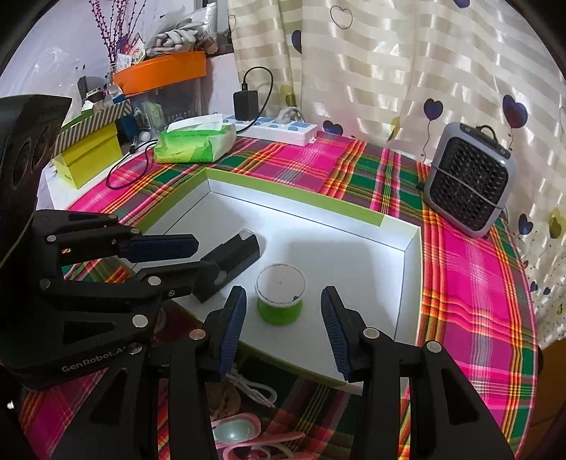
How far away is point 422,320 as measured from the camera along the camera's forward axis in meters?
0.146

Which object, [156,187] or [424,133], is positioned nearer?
[156,187]

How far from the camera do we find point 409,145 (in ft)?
1.188

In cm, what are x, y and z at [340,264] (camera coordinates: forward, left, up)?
(18.7, -5.2, -2.3)

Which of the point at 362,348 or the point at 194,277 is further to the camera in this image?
the point at 194,277

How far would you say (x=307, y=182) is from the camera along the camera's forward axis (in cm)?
28.4

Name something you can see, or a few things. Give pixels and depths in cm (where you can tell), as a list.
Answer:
- green tissue pack (196, 142): 31.0 cm
- white lid (279, 299): 13.0 cm
- cable (255, 389)
- grey heater (469, 184)

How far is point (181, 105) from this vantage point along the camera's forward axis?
17.97 inches

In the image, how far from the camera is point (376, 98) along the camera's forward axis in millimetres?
327

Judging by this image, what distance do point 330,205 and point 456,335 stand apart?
17.5 centimetres

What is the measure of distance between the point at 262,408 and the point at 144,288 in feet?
0.334

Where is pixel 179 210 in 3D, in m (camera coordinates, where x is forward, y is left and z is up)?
(0.221, 0.112, 0.030)

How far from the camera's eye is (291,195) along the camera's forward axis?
0.699 feet

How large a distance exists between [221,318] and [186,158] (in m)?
0.300

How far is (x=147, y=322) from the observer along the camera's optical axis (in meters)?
0.074

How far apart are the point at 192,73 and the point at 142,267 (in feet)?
1.649

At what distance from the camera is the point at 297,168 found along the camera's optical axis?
31.0cm

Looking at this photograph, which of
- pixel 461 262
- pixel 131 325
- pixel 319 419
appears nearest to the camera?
pixel 131 325
